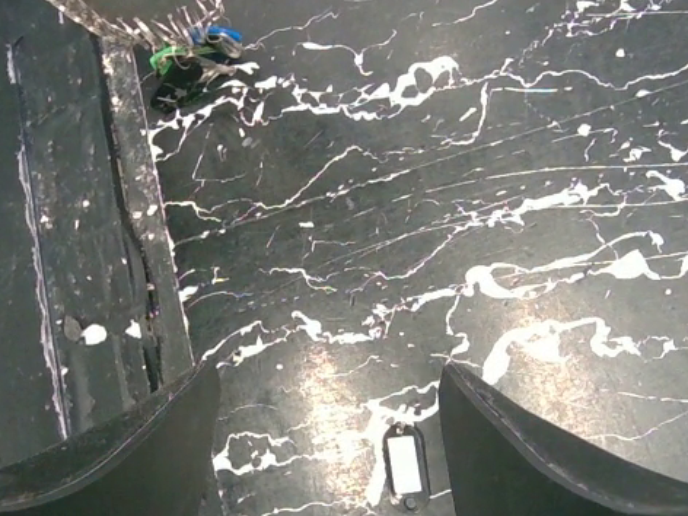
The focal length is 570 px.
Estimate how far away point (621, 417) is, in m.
0.292
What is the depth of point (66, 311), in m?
0.381
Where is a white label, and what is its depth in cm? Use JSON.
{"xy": [401, 446], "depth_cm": 31.2}
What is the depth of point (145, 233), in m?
0.380
